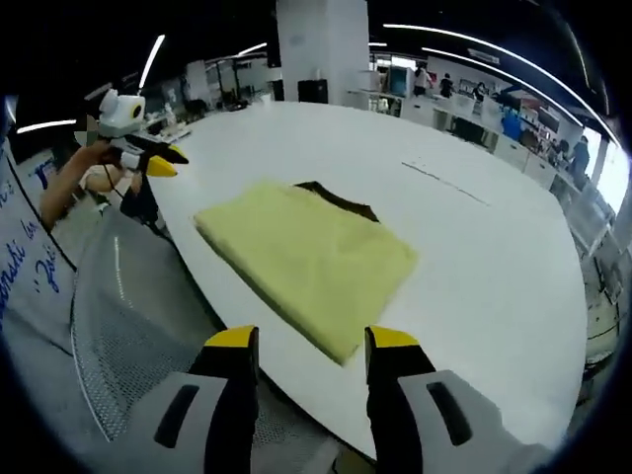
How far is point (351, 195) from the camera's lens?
0.422 m

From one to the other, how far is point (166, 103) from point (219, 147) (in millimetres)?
6253

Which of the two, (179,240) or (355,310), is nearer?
(355,310)

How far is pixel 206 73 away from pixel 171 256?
23.194 feet

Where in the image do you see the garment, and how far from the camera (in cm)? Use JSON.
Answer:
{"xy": [307, 259], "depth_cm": 30.2}

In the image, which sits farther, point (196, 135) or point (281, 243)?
point (196, 135)

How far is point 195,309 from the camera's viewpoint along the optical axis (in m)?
0.251

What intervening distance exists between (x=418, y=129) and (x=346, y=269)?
0.890 meters

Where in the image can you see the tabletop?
(494, 257)

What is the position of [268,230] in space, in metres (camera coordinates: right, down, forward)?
(-0.075, -0.012, 0.350)

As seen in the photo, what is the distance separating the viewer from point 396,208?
15.24 inches

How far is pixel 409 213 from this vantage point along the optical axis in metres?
0.374

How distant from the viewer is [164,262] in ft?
1.020

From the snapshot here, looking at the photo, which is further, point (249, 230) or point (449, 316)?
point (249, 230)

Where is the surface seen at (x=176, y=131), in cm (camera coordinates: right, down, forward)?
(-94.6, -73.4, 108.9)

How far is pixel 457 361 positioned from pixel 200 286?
369 mm

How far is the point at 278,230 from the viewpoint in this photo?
35.0 cm

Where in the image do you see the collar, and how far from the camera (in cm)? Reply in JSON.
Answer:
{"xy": [341, 200], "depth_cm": 38.3}

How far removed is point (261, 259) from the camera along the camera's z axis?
0.308 meters

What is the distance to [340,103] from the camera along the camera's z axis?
2.545 metres
